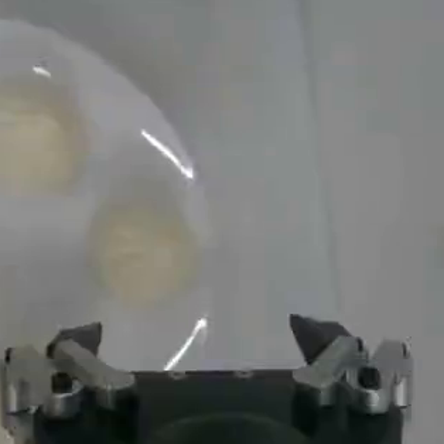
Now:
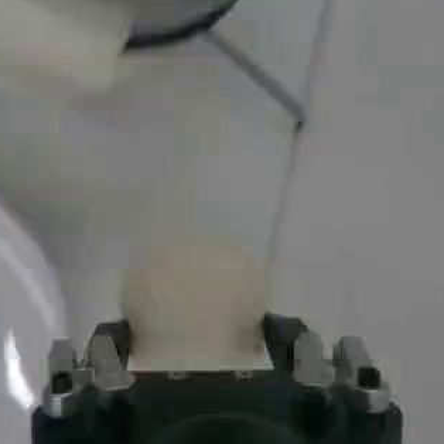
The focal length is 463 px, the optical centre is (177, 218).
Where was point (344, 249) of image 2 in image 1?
[332, 97]
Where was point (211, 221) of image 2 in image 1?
[224, 102]
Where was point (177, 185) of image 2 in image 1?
[190, 75]
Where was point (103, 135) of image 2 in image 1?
[121, 37]
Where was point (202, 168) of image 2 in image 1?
[203, 58]
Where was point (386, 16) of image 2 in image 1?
out of view
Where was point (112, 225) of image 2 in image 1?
[156, 115]
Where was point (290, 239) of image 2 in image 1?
[289, 102]
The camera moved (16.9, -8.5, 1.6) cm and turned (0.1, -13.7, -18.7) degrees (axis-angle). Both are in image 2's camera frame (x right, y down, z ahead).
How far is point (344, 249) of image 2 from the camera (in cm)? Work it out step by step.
Same point in image 1: (332, 97)
Lens distortion: small
Without the rotation = (332, 97) rotated by (-0.1, 13.7, 18.7) degrees = (503, 165)
Disparity in x = 503 - 344 = 159 px
Pixels from centre = 503 - 177 = 326 px
Depth = (focal length * move right - pixels from centre * move ahead) / disparity = (463 * 16.9 - 326 * 1.6) / 159 = (7824.7 - 521.6) / 159 = 7303.1 / 159 = 45.9 cm
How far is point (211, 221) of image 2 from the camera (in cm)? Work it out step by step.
Same point in image 1: (224, 102)
Lens distortion: small
Without the rotation = (224, 102) rotated by (-0.1, 13.7, 18.7) degrees = (377, 137)
Disparity in x = 377 - 211 = 166 px
Pixels from centre = 377 - 177 = 200 px
Depth = (focal length * move right - pixels from centre * move ahead) / disparity = (463 * 16.9 - 200 * 1.6) / 166 = (7824.7 - 320) / 166 = 7504.7 / 166 = 45.2 cm
